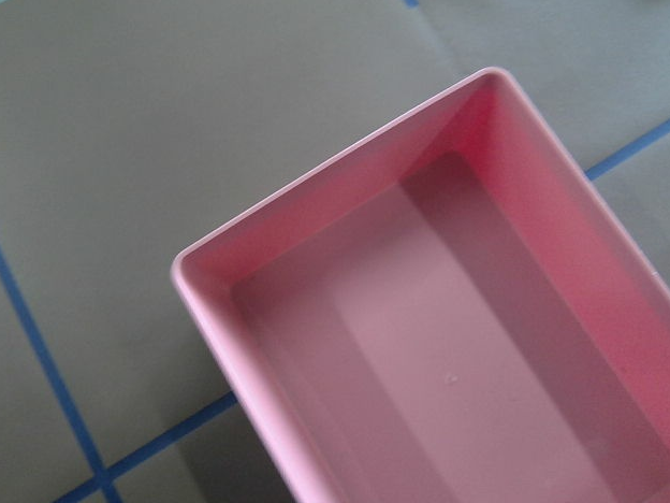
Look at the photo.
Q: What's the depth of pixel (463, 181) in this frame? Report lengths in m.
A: It's 0.41 meters away.
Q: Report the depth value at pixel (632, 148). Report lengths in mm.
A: Estimated at 418 millimeters.
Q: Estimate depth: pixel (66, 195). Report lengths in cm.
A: Roughly 41 centimeters from the viewpoint.
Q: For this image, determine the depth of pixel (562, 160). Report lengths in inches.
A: About 12 inches from the camera.
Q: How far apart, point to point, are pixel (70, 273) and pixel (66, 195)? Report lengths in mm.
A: Looks like 66 millimeters.
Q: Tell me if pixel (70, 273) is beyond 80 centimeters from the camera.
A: No.
